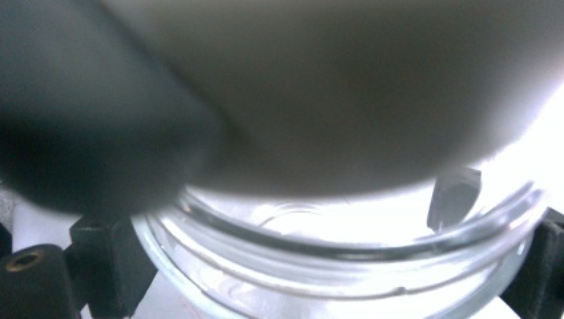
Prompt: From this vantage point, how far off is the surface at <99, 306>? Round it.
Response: 0.06 m.

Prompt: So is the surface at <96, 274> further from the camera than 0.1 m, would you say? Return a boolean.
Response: False

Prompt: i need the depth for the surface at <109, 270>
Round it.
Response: 0.06 m.

